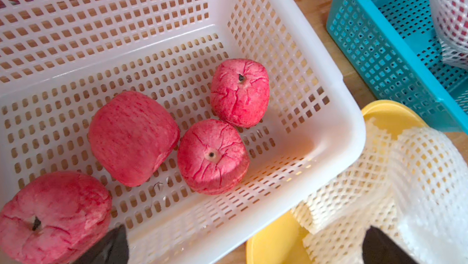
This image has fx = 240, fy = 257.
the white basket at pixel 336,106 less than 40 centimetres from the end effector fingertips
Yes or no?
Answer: Yes
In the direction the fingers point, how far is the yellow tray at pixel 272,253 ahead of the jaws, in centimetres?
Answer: 9.4 centimetres from the fingertips.
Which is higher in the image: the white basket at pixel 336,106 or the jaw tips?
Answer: In the image, the white basket at pixel 336,106 appears higher than the jaw tips.
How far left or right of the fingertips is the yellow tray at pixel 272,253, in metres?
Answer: Estimate: 0.028 metres right.
